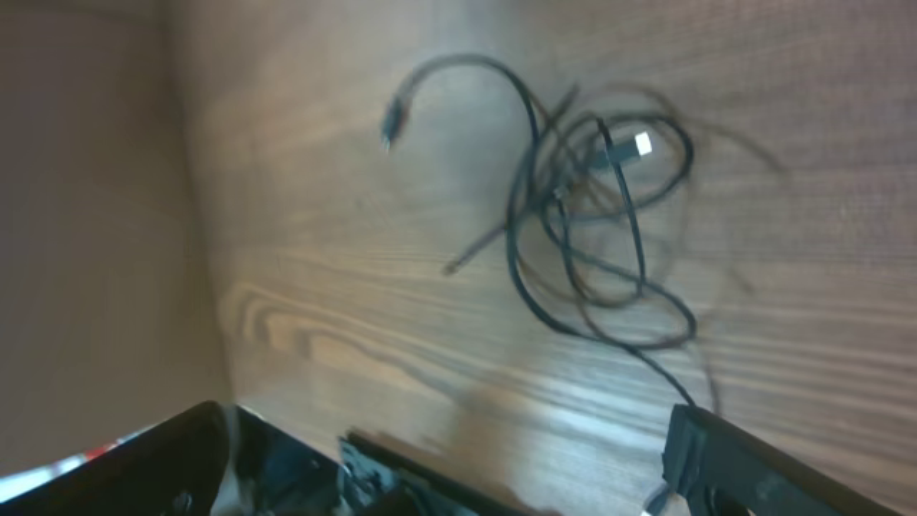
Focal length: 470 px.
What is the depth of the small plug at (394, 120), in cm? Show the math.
Real size ≈ 4.5 cm
Edges: (383, 146), (402, 102)
Size in the image = √((402 − 383)² + (146 − 102)²) = 48 px
Distance from the camera = focal length × real size ÷ size in the image = 470 × 4.5 ÷ 48 = 44.1 cm
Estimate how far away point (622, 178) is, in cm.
28.4
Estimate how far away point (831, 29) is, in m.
0.210
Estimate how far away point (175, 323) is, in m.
0.809
